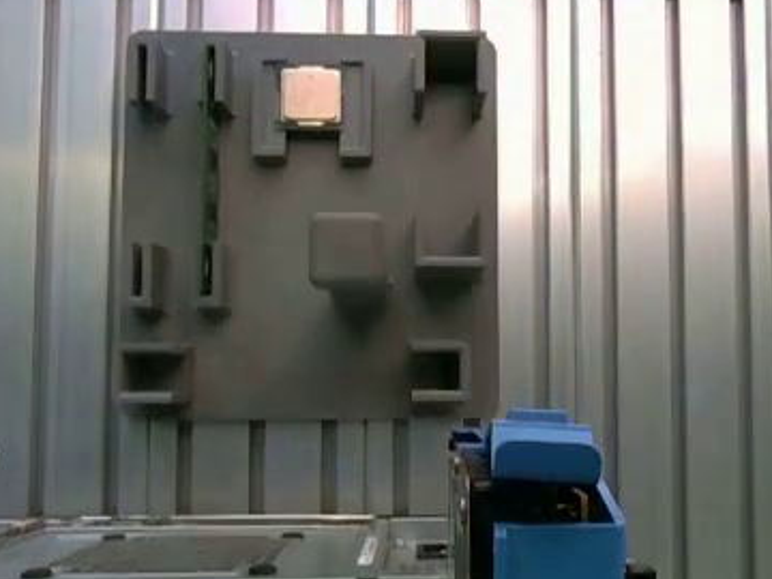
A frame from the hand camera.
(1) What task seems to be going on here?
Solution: Computer parts seem to be being placed in or taken from holders on a grey board.
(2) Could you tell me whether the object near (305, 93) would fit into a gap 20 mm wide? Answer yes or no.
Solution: No.
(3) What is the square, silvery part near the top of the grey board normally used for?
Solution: Processing data in a computer
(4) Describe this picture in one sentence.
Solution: A grey plastic board with several holders, one with a square metallic chip and another pair with a thin green circuit board, is mounted in front of ridged metal, with a blue device at the lower right.
